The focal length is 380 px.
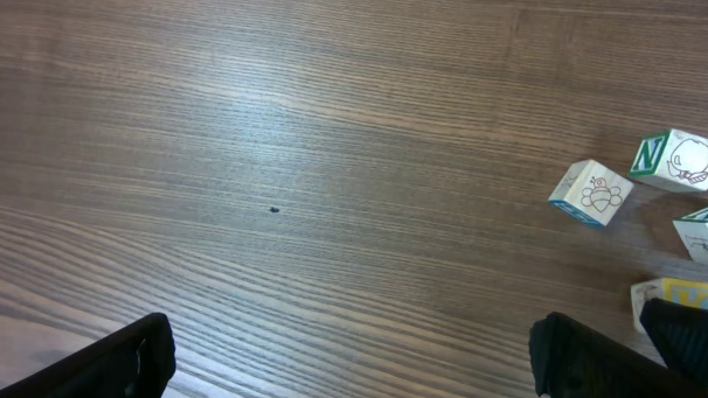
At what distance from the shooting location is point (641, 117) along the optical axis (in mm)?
247

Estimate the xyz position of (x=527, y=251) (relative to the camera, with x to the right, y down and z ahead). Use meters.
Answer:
(0.120, 0.036, 0.260)

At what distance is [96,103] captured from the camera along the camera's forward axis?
0.315 m

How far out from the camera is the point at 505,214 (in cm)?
26.2

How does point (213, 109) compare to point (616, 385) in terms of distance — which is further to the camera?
point (213, 109)

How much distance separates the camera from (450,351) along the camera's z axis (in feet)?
0.881

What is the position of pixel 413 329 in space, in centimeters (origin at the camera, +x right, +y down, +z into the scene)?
(4.3, 9.5, 27.3)

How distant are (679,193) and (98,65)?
44.5 cm

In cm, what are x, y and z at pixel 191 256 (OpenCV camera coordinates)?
(-12.9, 4.5, 30.1)

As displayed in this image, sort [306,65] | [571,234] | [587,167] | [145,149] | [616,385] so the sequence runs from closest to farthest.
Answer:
[616,385], [587,167], [571,234], [306,65], [145,149]

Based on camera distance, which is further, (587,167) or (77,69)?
(77,69)

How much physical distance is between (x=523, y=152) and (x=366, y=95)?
0.119 meters

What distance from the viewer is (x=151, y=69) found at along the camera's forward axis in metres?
0.307

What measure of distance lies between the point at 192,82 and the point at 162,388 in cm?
26.4

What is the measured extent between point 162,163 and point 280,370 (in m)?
0.187

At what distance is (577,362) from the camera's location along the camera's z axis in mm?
80

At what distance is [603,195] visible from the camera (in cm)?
22.4

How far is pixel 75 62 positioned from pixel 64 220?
13.3 cm

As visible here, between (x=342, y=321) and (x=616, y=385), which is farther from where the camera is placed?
(x=342, y=321)

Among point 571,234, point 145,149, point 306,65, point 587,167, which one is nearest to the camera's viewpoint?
point 587,167

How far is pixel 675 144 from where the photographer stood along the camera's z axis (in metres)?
0.218

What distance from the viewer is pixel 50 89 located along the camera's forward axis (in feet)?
1.057

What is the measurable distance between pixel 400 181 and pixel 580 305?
0.489 ft
